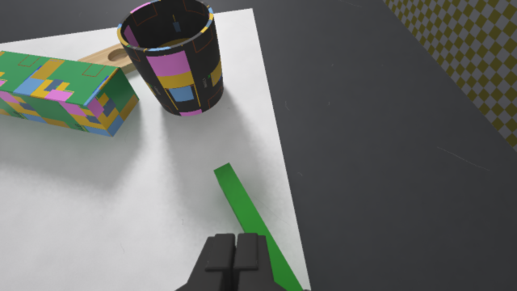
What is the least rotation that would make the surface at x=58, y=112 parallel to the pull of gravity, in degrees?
0°

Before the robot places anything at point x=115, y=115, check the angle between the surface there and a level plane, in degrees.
90°

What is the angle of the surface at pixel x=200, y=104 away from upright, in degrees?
7°

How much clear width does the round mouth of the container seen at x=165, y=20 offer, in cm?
7.2 cm

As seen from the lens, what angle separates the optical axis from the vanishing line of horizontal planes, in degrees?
55°

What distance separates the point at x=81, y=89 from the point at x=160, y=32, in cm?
8.7 cm

